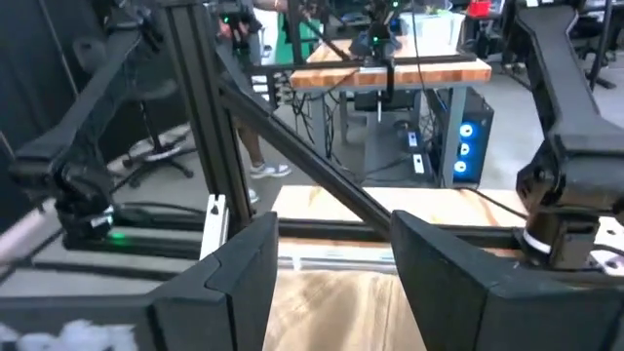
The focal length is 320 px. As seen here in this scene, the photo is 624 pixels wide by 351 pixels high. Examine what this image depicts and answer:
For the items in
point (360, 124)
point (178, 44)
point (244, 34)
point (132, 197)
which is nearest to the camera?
point (178, 44)

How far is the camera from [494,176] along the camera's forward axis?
2043mm

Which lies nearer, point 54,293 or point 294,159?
point 294,159

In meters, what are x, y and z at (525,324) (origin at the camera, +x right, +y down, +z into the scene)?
(0.034, 0.024, 0.049)

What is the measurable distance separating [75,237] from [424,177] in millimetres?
1511

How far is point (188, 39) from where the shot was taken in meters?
0.271

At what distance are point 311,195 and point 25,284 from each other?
1.855m

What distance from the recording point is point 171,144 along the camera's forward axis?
105.24 inches

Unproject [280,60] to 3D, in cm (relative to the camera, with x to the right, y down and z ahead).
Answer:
(-14.4, -55.2, 154.5)

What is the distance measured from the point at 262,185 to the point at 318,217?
1748mm

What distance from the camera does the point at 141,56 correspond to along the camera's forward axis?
0.521 m

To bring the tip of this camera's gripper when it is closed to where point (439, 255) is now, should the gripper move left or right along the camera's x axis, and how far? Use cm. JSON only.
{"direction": "right", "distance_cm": 2.0}

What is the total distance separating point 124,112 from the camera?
8.364 feet

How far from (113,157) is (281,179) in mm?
1519

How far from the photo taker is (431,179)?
161.9 centimetres

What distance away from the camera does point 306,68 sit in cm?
139.5

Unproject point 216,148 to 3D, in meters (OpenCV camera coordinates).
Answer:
(-0.095, -0.026, 0.325)

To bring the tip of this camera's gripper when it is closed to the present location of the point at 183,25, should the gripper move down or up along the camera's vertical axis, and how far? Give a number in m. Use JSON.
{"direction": "up", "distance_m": 0.144}

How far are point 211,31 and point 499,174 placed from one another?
2.241 meters

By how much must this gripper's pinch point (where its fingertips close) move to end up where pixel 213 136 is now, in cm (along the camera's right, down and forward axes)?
(-10.7, -5.7, 20.8)

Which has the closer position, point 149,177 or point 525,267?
point 525,267

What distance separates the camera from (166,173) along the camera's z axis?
2495 millimetres

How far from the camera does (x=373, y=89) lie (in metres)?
1.271

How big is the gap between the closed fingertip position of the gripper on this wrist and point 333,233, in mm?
312

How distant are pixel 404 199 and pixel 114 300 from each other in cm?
48.9

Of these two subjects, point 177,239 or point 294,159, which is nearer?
point 294,159

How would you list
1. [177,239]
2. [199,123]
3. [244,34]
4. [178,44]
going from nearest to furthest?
1. [178,44]
2. [199,123]
3. [177,239]
4. [244,34]
